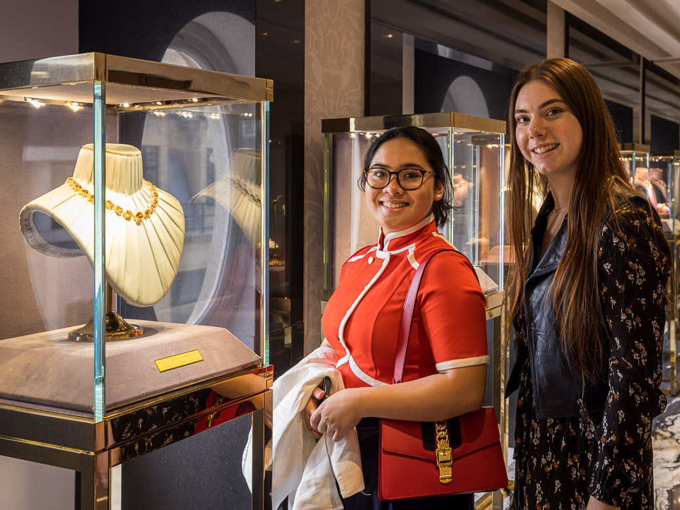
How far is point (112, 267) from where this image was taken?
1106mm

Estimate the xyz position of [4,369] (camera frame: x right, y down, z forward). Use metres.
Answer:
(-0.56, 0.19, 1.15)

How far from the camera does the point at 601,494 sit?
1.24 m

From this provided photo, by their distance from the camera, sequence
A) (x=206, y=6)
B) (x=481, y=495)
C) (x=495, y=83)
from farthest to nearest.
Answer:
(x=495, y=83), (x=481, y=495), (x=206, y=6)

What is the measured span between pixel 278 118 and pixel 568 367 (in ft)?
4.05

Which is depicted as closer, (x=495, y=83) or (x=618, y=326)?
(x=618, y=326)

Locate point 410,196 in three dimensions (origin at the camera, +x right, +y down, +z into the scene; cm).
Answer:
(16, -14, 159)

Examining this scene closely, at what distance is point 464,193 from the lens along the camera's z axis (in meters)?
2.34

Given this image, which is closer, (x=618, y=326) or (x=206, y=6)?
(x=618, y=326)

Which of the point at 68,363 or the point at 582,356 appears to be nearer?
the point at 68,363

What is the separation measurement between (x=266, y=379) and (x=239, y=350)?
0.32 feet

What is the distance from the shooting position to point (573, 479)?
1373mm

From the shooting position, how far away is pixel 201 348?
49.5 inches

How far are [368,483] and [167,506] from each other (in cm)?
53

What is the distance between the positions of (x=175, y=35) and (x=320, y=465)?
1.35 meters

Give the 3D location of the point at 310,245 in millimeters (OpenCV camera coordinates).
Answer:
(-100, -33, 2338)

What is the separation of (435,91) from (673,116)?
13.6 feet

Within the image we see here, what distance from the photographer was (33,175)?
1.16 meters

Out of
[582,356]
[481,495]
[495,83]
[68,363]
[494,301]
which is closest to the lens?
[68,363]

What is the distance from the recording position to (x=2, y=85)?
3.67 ft

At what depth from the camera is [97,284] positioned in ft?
3.45

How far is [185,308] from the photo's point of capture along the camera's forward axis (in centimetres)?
127

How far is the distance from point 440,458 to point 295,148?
119 centimetres
